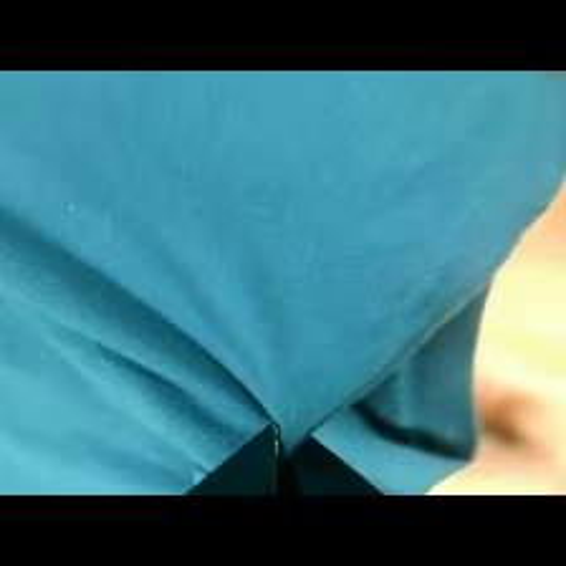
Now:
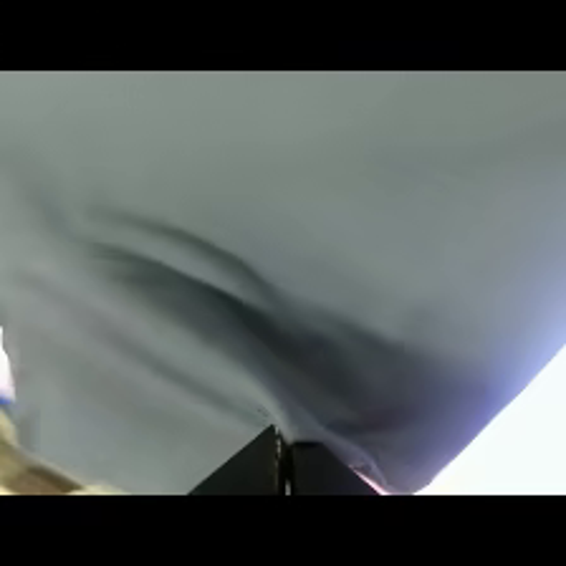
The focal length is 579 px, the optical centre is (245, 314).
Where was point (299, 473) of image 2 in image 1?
on the gripper
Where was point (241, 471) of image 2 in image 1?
on the gripper
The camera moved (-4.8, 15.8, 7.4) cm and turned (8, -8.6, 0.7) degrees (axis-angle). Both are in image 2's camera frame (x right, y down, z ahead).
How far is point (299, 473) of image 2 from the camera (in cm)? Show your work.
In image 1: it moves with the camera, so can't triangulate
Depth ~ 15.0 cm
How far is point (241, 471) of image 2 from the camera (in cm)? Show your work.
In image 1: it moves with the camera, so can't triangulate
Depth ~ 14.9 cm
